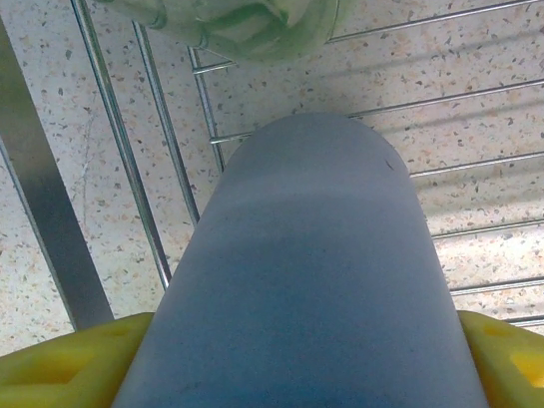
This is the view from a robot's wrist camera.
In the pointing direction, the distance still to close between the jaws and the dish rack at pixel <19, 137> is 14 mm.
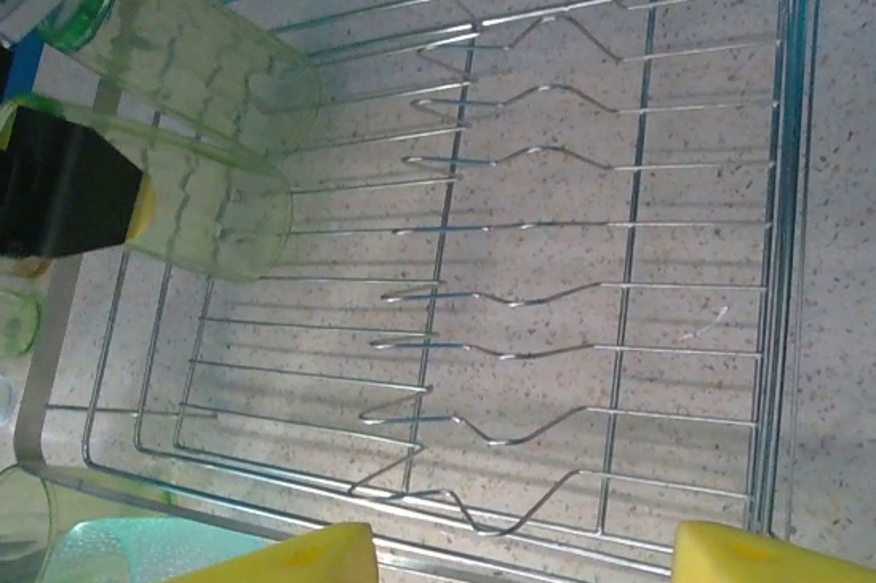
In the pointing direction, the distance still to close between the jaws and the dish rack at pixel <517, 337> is 243 mm.
